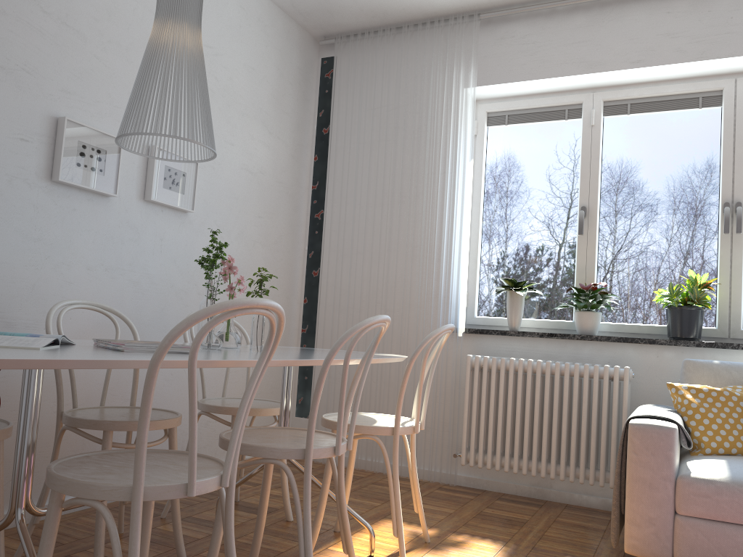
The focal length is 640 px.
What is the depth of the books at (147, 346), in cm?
178.6
